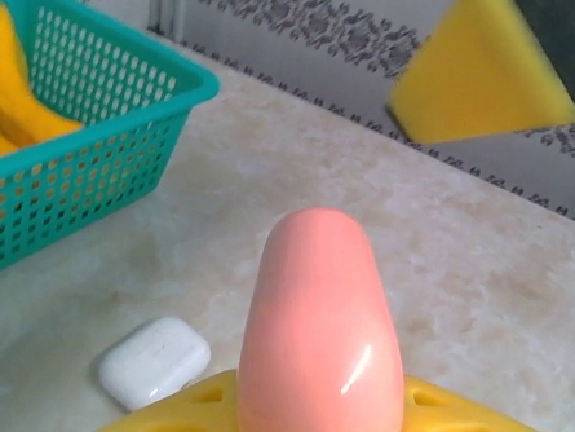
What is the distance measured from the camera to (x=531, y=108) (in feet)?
0.33

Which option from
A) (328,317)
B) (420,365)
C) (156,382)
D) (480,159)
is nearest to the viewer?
(328,317)

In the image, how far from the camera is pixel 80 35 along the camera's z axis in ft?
1.47

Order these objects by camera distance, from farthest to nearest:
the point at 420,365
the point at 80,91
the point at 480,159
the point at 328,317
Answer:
the point at 480,159 > the point at 80,91 > the point at 420,365 > the point at 328,317

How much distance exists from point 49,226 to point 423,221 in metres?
0.32

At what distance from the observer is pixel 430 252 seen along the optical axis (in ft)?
1.47

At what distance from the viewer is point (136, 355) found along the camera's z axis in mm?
289

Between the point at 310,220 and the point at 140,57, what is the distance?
1.233 feet

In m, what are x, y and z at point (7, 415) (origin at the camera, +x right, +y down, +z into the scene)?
(-0.146, 0.104, 0.270)

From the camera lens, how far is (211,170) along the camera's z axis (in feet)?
1.58

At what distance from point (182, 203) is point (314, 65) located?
14.09 inches

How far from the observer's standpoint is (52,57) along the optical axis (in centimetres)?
46.9

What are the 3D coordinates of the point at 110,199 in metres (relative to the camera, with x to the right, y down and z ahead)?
(-0.132, -0.012, 0.388)

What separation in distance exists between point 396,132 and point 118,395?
52.4 cm

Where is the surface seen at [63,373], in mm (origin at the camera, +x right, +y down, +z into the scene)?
(-127, 90, 295)

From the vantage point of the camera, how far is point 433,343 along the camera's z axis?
366 millimetres

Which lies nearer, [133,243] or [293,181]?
[133,243]

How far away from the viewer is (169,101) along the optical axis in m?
0.35

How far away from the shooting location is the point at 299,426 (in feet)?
0.18

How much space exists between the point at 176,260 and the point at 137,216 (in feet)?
0.19

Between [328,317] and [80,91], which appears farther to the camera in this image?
[80,91]

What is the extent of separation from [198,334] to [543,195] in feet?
1.66

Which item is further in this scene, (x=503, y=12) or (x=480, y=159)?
(x=480, y=159)
